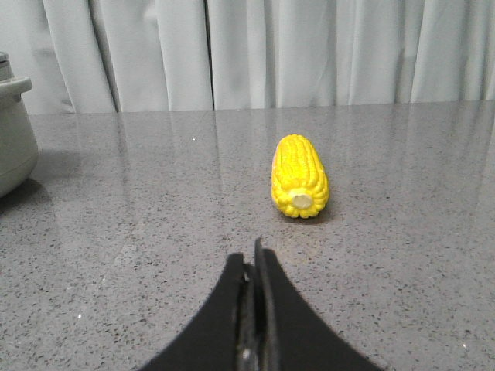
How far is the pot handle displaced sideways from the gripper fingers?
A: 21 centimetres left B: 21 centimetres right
A
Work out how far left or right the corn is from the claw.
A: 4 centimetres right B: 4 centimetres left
A
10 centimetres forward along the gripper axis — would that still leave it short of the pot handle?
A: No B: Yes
B
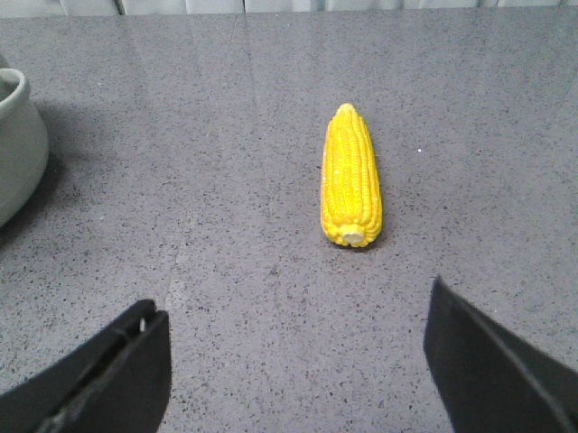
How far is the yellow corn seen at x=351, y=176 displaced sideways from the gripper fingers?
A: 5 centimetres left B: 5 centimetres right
B
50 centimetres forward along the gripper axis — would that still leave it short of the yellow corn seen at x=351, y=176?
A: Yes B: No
B
